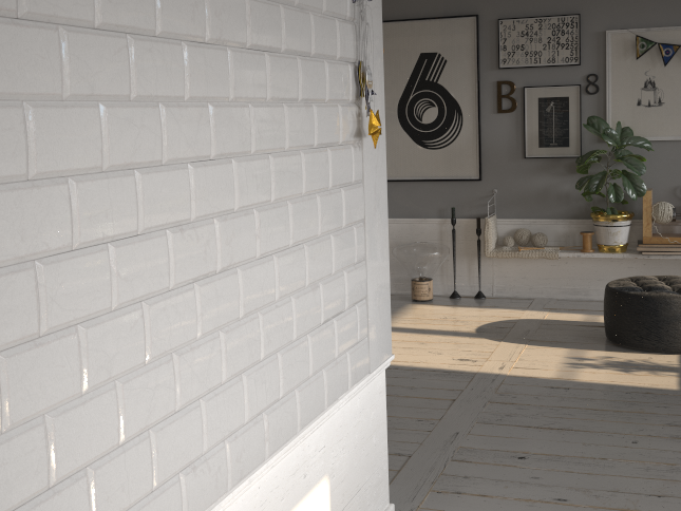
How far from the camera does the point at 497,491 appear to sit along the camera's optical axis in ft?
11.4

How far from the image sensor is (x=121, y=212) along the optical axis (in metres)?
1.64

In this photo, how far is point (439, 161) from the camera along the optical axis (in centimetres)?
709

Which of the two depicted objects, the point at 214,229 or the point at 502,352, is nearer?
the point at 214,229

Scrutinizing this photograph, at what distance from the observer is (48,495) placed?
1.48 metres

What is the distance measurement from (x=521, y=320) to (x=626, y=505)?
9.81ft

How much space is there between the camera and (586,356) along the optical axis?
5305 millimetres

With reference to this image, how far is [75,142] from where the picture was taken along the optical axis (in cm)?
151

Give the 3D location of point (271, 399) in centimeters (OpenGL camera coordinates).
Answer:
(-16, -34, -224)

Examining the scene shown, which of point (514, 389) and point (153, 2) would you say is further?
point (514, 389)

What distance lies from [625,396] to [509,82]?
3.01 metres

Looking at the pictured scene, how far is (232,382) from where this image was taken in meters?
2.06

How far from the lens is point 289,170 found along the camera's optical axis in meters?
2.31

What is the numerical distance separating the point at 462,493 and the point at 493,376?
155 centimetres

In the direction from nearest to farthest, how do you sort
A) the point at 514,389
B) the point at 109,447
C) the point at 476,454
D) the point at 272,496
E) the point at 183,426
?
the point at 109,447
the point at 183,426
the point at 272,496
the point at 476,454
the point at 514,389

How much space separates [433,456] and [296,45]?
2095mm

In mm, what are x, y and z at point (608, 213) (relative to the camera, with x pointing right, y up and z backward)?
(1867, 290, -6444)

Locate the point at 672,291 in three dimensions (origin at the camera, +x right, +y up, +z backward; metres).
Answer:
(1.90, -0.21, -5.31)

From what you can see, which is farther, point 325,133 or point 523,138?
point 523,138

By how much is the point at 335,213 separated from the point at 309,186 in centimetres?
20

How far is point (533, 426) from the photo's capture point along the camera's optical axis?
418cm

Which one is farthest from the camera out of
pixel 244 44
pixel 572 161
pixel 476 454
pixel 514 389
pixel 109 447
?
pixel 572 161

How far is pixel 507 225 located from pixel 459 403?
2.73 metres
